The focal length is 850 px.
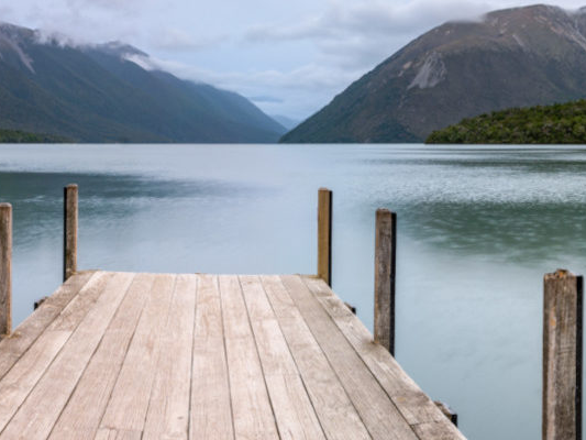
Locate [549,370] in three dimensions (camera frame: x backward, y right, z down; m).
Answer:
(-3.32, 0.98, 0.58)

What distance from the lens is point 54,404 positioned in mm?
4121

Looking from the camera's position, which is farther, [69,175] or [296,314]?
[69,175]

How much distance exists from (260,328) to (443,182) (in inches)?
1156

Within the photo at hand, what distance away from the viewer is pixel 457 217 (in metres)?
20.5

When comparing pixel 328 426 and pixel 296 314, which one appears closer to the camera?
pixel 328 426

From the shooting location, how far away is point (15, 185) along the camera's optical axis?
32.5 meters

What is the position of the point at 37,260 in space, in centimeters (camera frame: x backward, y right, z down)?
(-1359, -411, 65)

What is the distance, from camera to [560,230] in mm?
17849

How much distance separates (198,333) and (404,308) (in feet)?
15.4

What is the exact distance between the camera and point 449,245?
1544 cm

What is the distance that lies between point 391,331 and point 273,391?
1.61m

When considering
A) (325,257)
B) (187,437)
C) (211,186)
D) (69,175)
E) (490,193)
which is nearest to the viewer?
(187,437)

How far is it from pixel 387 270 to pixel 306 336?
2.44ft

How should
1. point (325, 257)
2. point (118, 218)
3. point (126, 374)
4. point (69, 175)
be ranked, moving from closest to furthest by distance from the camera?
point (126, 374), point (325, 257), point (118, 218), point (69, 175)

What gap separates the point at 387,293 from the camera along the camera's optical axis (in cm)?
595

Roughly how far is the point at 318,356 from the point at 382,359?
0.39m

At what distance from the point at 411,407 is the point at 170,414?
1.17 meters

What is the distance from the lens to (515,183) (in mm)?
33309

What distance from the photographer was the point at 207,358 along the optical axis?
5.15 meters

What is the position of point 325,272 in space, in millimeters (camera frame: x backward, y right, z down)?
(-8334, 318, 508)

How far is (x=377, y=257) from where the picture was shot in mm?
6016

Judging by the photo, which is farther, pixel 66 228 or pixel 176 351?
pixel 66 228
